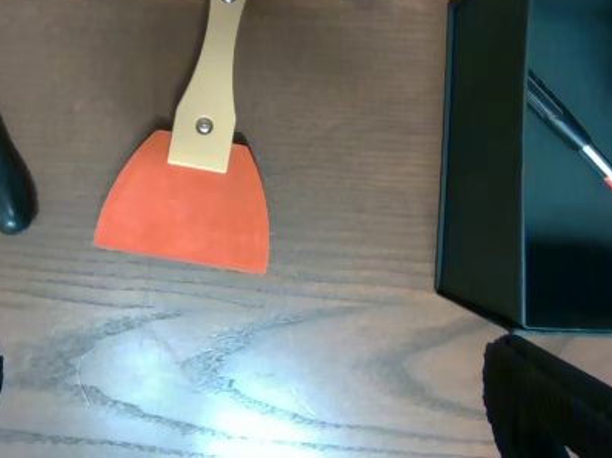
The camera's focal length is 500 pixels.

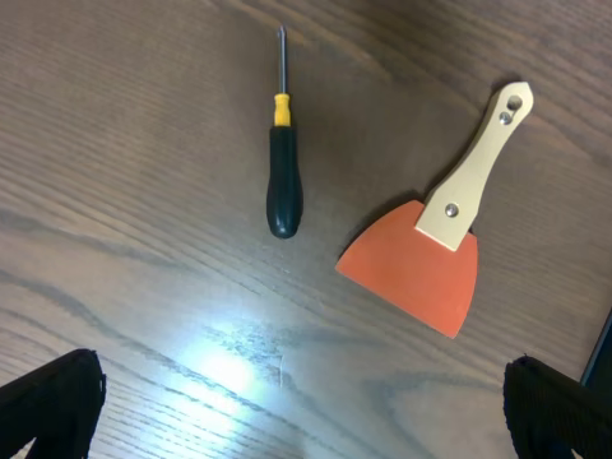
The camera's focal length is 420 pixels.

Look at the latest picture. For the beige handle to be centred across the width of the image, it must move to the left.
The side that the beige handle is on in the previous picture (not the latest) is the left.
